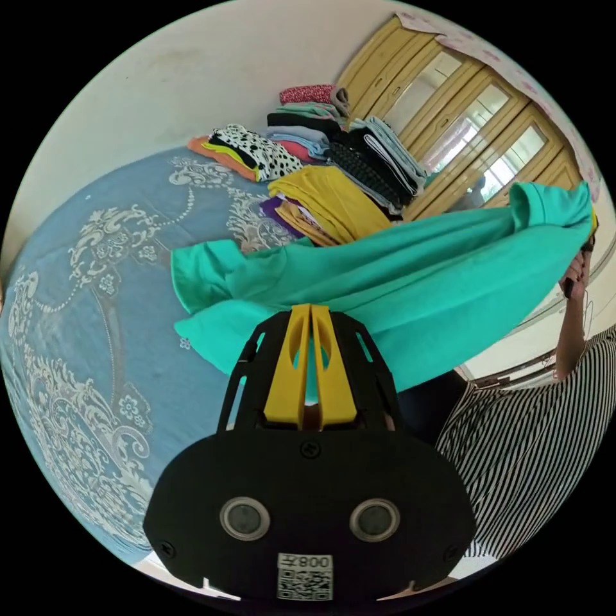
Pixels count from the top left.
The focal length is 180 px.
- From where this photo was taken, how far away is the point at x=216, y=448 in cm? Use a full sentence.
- Seen from the camera, the point at x=216, y=448 lies at a depth of 4.4 centimetres.
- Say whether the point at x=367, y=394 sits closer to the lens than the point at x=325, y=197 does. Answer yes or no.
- Yes.
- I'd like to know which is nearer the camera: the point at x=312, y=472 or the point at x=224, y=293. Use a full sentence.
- From the camera's viewpoint, the closer of the point at x=312, y=472 and the point at x=224, y=293 is the point at x=312, y=472.
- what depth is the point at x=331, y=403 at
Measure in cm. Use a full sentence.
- The point at x=331, y=403 appears at a camera distance of 6.6 centimetres.
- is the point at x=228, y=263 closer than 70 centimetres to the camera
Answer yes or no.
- Yes.
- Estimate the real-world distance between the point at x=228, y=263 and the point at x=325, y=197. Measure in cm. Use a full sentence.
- The Euclidean distance from the point at x=228, y=263 to the point at x=325, y=197 measures 34.9 centimetres.
